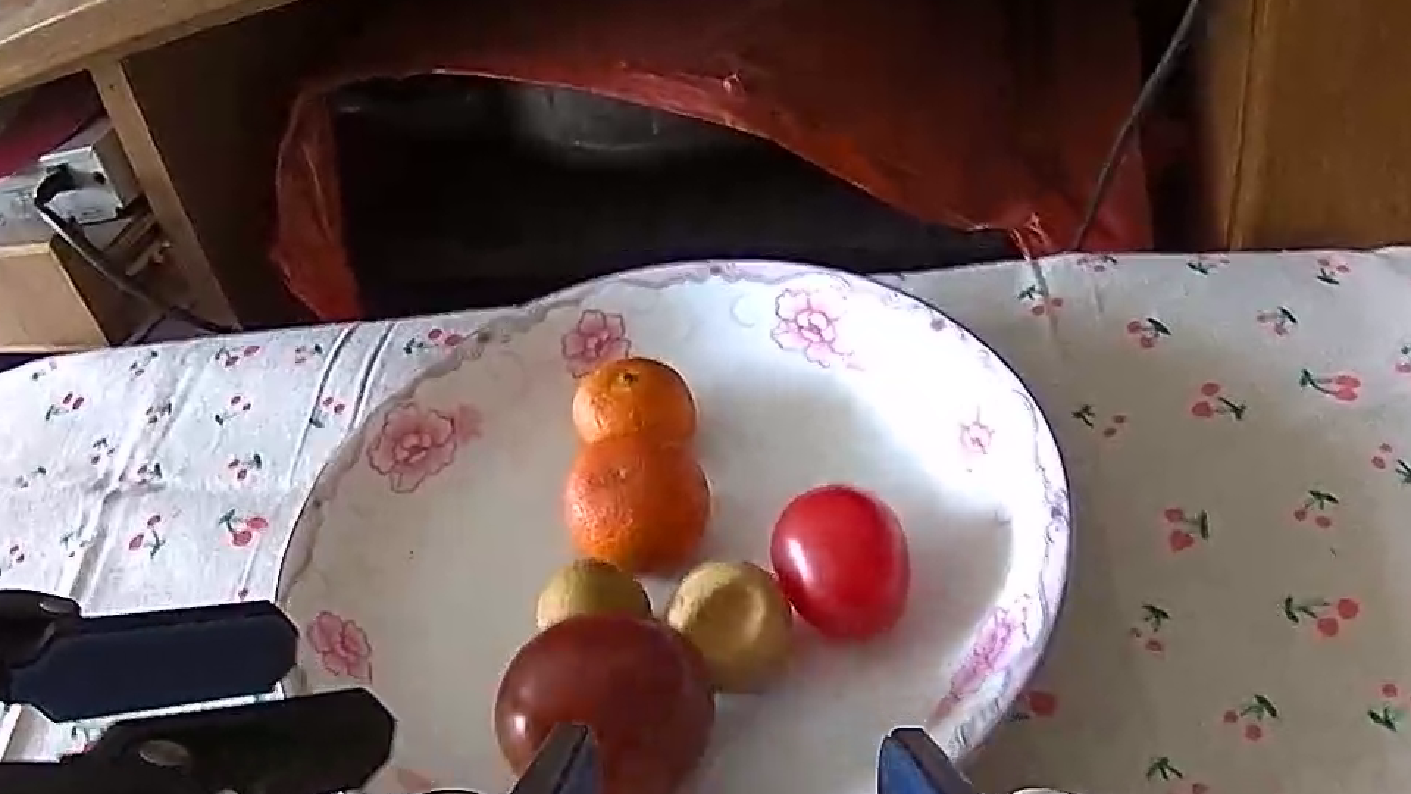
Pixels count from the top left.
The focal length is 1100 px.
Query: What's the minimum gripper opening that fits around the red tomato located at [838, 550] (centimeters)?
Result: My estimate is 3 cm.
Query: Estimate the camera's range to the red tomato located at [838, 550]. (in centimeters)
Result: Roughly 22 cm.
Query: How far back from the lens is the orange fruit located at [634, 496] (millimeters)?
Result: 244 mm or so.
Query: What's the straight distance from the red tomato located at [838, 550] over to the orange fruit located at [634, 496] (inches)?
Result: They're about 2 in apart.
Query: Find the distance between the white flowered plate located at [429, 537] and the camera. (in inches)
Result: Around 11 in.
